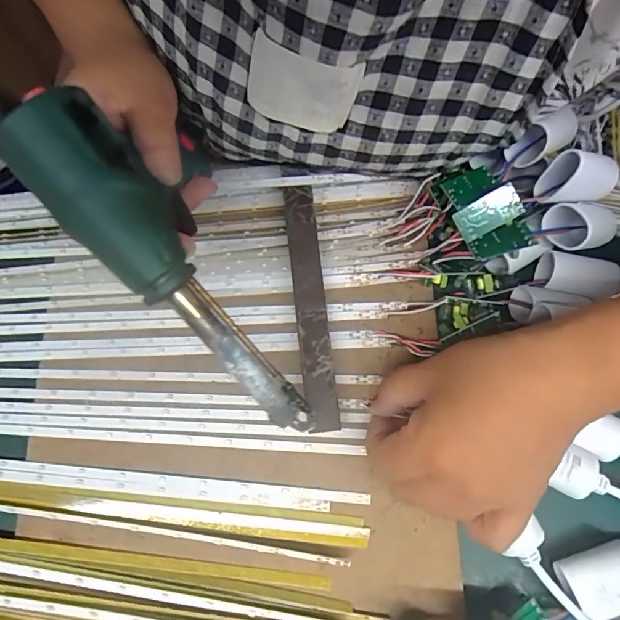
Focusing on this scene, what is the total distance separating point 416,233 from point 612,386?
0.474 ft

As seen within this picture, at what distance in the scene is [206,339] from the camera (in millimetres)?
190

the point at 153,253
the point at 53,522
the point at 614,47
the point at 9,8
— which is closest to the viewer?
the point at 153,253

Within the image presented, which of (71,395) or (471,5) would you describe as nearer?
(471,5)

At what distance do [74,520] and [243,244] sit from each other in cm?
20.1

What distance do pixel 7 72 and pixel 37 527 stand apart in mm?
1028

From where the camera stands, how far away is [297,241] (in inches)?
10.97

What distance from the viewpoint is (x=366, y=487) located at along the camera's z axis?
25.7cm

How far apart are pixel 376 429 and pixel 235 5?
231 mm

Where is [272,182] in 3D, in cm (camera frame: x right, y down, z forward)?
(-2.5, -8.7, 28.6)

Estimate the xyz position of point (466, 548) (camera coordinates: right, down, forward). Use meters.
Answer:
(0.095, 0.144, 0.253)

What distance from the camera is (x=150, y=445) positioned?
10.40 inches

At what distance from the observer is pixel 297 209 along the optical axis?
11.09 inches

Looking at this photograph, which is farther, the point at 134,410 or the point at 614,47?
the point at 134,410

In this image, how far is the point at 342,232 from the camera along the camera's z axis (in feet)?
0.969

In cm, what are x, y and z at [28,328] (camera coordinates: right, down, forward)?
(-19.0, 1.3, 28.3)

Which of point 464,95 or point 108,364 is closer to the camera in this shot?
point 464,95

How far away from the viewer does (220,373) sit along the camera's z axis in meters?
0.276

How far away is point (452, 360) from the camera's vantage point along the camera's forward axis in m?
0.216

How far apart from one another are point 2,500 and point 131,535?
0.082 m

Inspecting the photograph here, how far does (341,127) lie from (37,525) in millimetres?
294

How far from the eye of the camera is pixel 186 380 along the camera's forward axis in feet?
0.904

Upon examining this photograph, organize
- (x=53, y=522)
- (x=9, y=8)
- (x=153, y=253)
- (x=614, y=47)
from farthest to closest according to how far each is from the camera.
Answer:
(x=9, y=8), (x=53, y=522), (x=614, y=47), (x=153, y=253)
